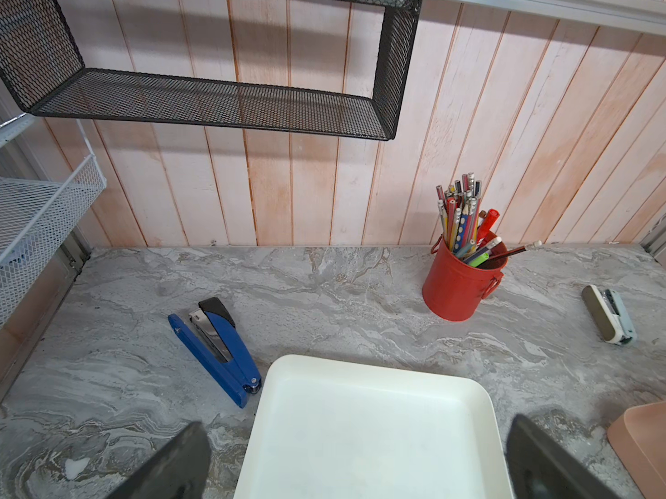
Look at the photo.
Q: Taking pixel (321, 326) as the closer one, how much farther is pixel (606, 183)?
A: approx. 10.6 cm
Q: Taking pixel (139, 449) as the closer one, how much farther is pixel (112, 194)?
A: approx. 16.6 cm
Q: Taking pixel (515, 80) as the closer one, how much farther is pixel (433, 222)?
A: approx. 14.8 cm
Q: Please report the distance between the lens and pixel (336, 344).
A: approx. 42.3 cm
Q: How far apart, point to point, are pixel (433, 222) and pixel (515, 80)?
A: approx. 24.7 cm
